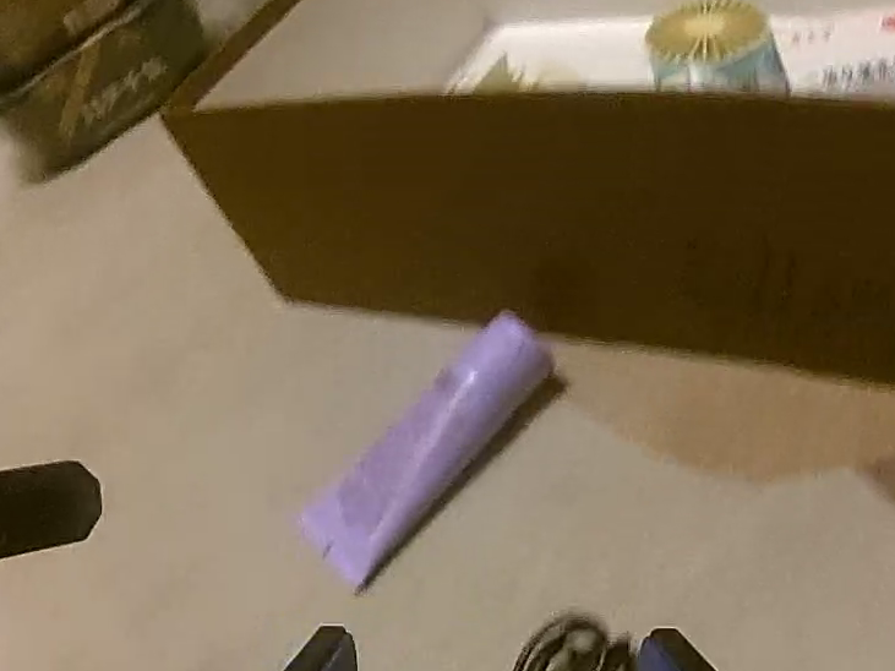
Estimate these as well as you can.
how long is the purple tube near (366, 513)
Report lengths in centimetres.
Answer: 11.1
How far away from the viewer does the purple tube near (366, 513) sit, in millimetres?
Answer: 327
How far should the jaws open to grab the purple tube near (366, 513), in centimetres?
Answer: 3.1
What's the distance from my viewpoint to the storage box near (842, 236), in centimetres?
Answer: 25.1
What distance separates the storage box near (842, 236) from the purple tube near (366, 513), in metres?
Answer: 0.187
